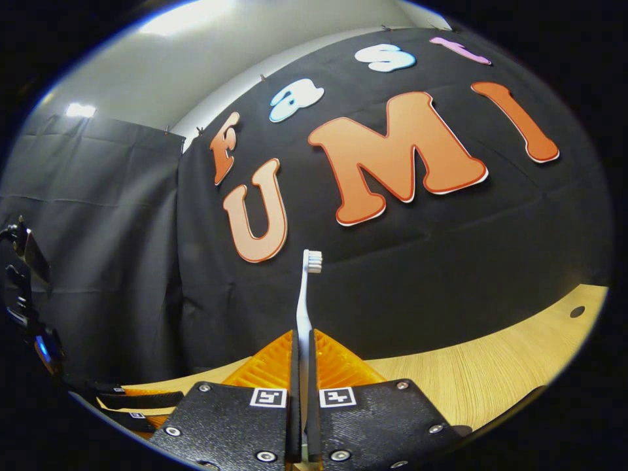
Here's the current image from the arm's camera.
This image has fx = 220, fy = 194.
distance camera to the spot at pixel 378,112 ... 44.6 cm
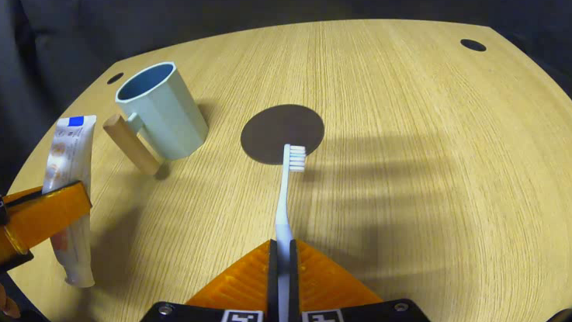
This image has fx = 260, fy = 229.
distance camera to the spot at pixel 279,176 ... 23.4 cm
